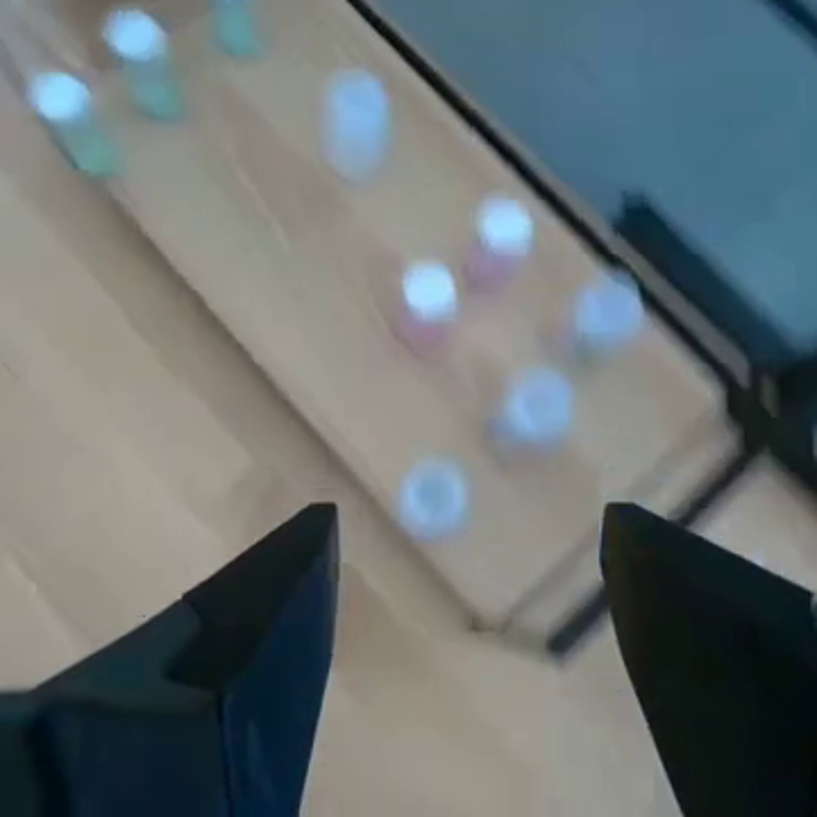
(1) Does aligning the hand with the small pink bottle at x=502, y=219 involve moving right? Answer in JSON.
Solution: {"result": true}
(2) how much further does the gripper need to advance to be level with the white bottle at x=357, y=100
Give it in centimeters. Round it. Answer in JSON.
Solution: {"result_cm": 33}
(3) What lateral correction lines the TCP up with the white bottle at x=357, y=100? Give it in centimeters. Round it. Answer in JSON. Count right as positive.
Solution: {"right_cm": -3}
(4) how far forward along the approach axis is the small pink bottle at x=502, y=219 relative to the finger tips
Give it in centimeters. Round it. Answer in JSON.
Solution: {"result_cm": 29}
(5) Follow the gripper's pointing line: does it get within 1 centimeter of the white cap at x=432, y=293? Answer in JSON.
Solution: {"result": false}
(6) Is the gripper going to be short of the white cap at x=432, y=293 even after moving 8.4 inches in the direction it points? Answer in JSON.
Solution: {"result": true}
